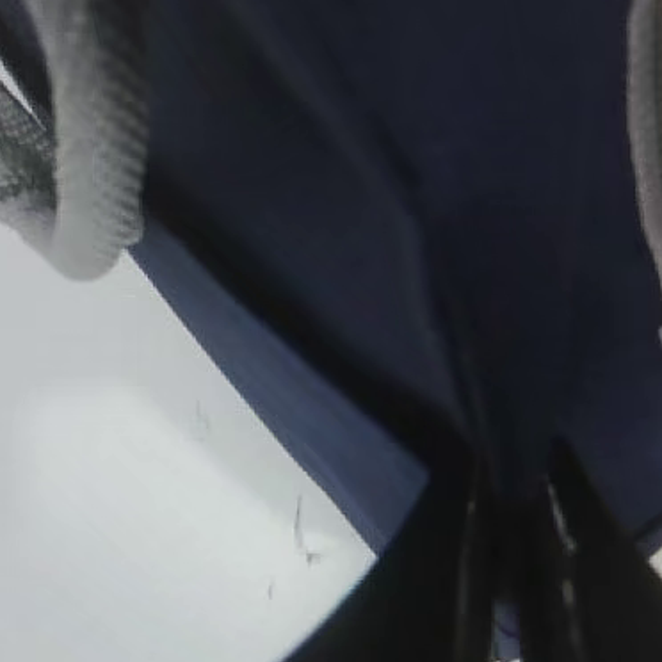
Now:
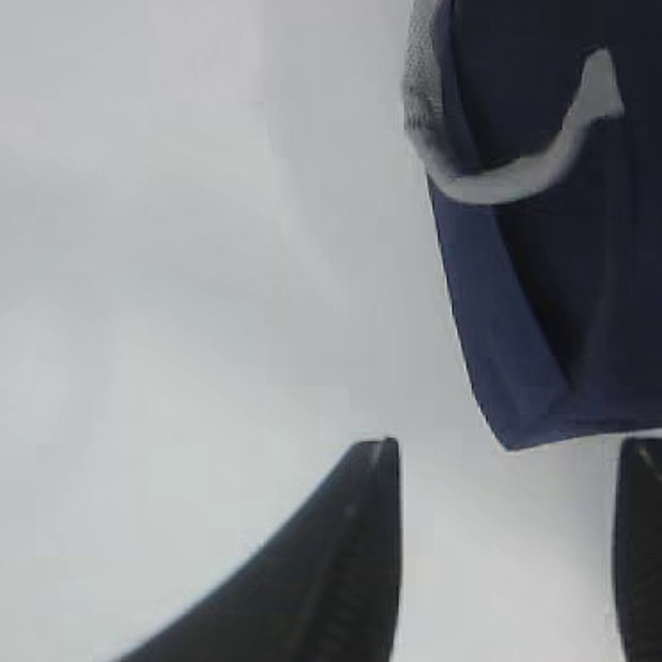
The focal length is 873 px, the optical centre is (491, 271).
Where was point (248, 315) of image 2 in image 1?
out of view
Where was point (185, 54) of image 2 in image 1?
out of view
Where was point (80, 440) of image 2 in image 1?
out of view
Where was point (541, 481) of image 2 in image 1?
out of view
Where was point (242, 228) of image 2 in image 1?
out of view
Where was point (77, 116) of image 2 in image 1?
out of view
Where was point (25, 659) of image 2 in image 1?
out of view
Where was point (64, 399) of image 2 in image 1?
out of view
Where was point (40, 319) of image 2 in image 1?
out of view
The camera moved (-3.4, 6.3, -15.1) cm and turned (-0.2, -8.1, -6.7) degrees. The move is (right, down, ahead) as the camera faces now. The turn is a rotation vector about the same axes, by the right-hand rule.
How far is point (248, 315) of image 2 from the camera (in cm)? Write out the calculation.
Match in image 1: out of view, so can't triangulate
Depth ≈ 37.0 cm
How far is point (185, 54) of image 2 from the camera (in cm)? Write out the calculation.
Match in image 1: out of view, so can't triangulate
Depth ≈ 37.1 cm
